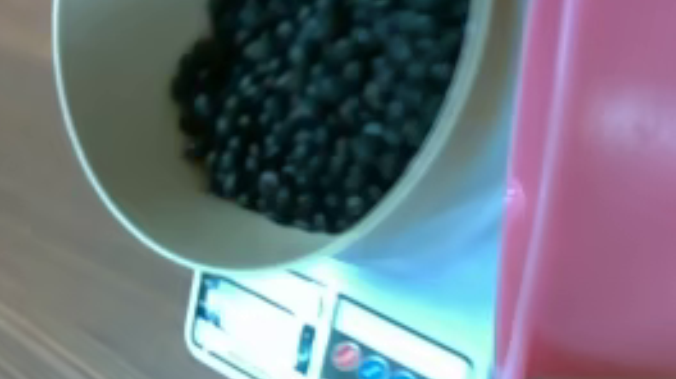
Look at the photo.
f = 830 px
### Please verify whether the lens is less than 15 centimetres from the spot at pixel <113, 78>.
No

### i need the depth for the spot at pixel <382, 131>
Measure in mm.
About 290 millimetres

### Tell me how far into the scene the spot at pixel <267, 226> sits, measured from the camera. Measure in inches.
About 12.3 inches

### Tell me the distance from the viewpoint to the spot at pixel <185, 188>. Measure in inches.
About 12.6 inches

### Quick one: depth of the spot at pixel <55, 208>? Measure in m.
About 0.481 metres

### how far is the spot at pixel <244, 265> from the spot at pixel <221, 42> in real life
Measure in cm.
About 11.0 centimetres

